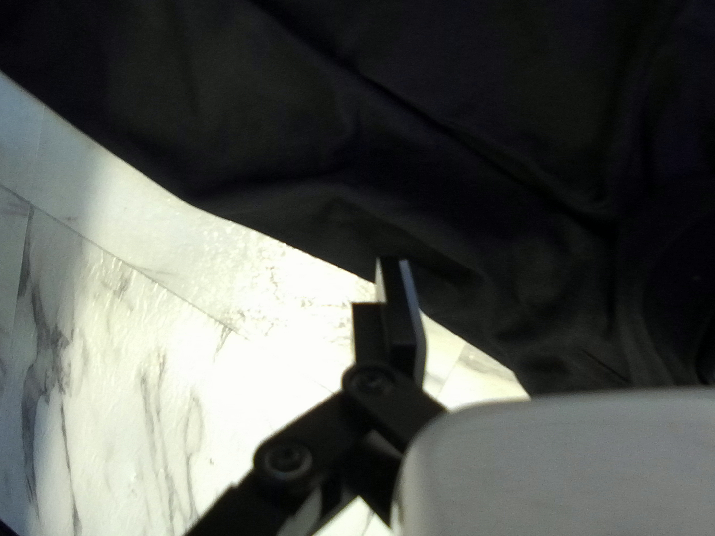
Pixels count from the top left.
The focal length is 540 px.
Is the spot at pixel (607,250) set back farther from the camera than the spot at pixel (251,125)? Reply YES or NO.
NO.
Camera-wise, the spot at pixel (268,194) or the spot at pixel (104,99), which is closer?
The spot at pixel (268,194) is closest.
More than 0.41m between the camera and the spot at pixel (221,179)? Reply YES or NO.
NO.
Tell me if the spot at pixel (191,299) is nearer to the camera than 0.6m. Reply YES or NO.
YES.
